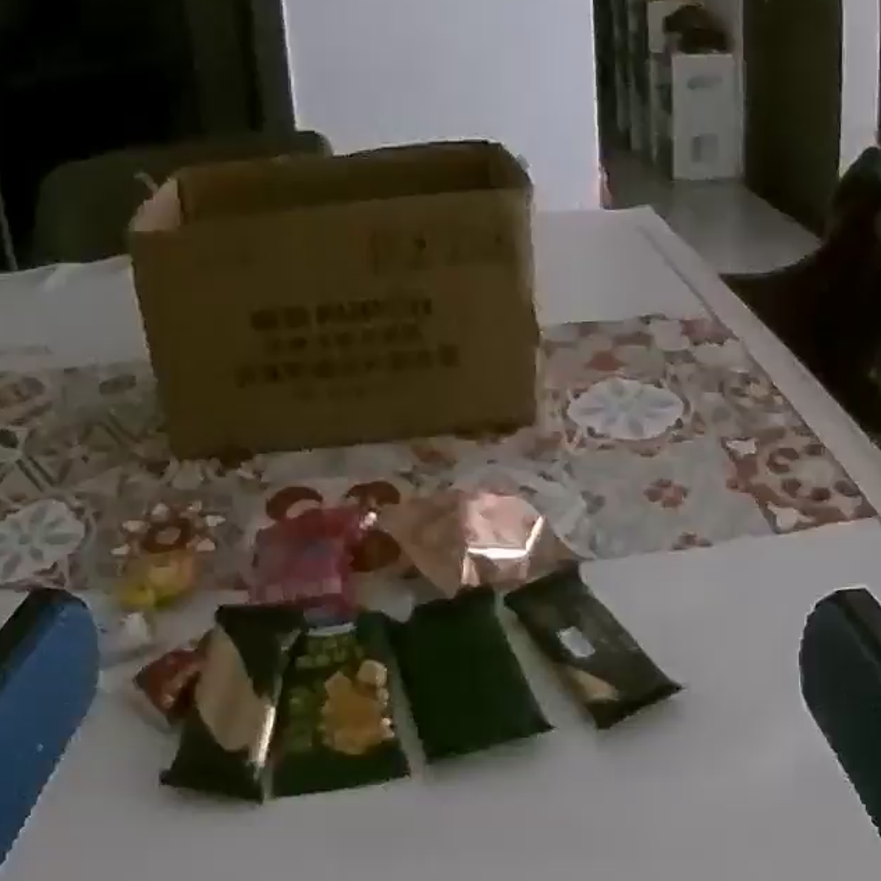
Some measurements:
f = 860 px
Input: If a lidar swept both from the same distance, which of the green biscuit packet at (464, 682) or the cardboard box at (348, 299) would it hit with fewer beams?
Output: the green biscuit packet
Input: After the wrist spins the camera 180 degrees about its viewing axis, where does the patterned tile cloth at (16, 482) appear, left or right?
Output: right
